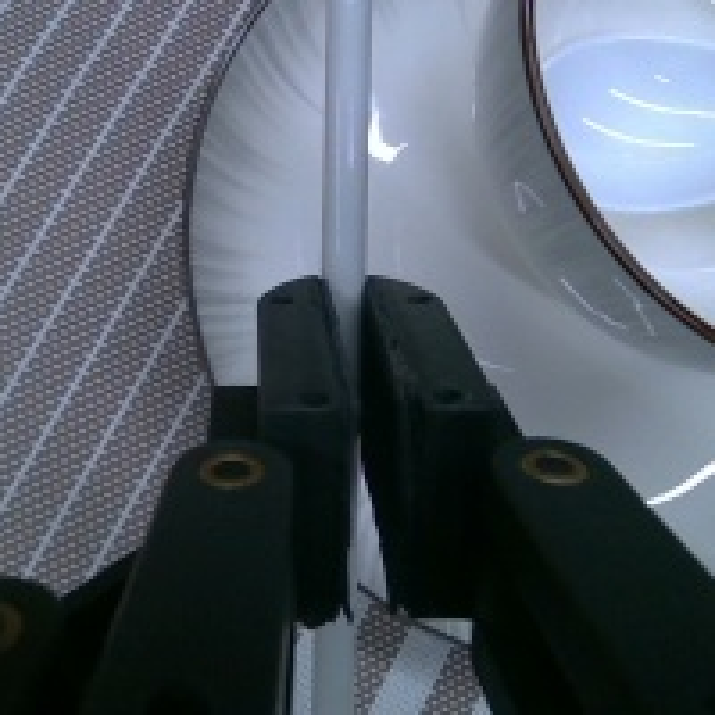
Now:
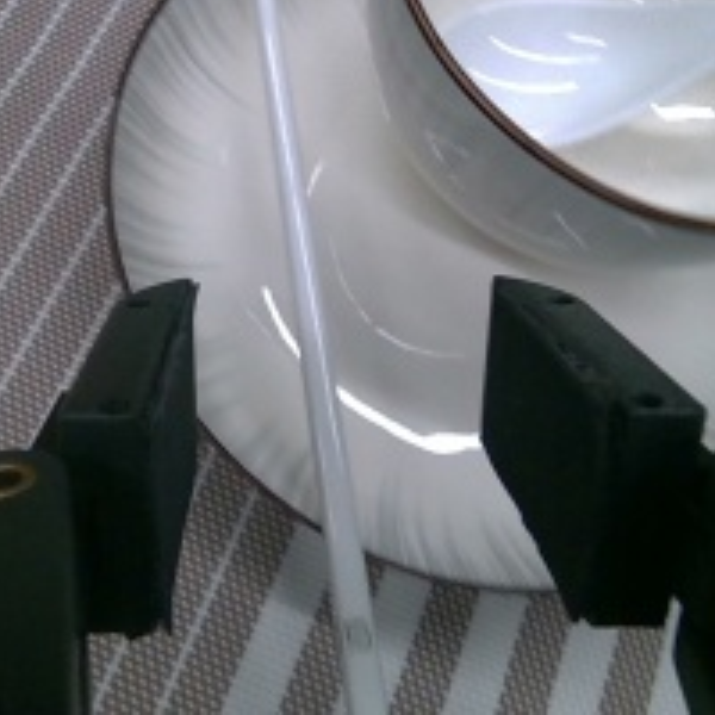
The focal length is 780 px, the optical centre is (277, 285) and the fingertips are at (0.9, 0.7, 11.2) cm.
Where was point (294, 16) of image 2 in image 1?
[393, 16]
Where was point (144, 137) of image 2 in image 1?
[224, 164]
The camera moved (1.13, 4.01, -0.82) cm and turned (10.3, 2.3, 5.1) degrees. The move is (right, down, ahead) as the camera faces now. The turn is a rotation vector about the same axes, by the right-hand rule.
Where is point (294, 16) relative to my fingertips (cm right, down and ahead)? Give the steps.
Match in image 1: (393, 16)
Lens distortion: small
With the camera's turn undone = (393, 16) rotated by (-10.3, -2.3, -5.1) degrees = (340, 159)
Disparity in y = 159 − 16 = 143 px
Pixels from centre = 159 − 285 = -126 px
Depth = (focal length × move down − pixels from centre × move ahead) / disparity = (780 × 4.01 − (-126) × (-0.82)) / 143 = (3127.8 − 103.32) / 143 = 3024.48 / 143 = 21.2 cm
Right of the camera = (x − centre x) × depth / focal length = (294 − 277) × 21.2 / 780 = 0.5 cm
Down from the camera = (y − centre y) × depth / focal length = (16 − 285) × 21.2 / 780 = -7.3 cm
From the fingertips = (right, down, depth) − fingertips = (0.5, -7.3, 21.2) − (0.9, 0.7, 11.2) = (-0.4, -8.0, 10.0) cm
Between the fingers? no
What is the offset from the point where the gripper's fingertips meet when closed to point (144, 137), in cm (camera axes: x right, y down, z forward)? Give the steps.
Match in image 1: (224, 164)
Lens distortion: small
With the camera's turn undone = (224, 164) rotated by (-10.3, -2.3, -5.1) degrees = (189, 311)
Disparity in y = 311 − 137 = 174 px
Pixels from centre = 311 − 285 = 26 px
Depth = (focal length × move down − pixels from centre × move ahead) / disparity = (780 × 4.01 − 26 × (-0.82)) / 174 = (3127.8 − (-21.32)) / 174 = 3149.12 / 174 = 18.1 cm
Right of the camera = (x − centre x) × depth / focal length = (144 − 277) × 18.1 / 780 = -3.1 cm
Down from the camera = (y − centre y) × depth / focal length = (137 − 285) × 18.1 / 780 = -3.4 cm
From the fingertips = (right, down, depth) − fingertips = (-3.1, -3.4, 18.1) − (0.9, 0.7, 11.2) = (-4.0, -4.1, 6.9) cm
Between the fingers? no
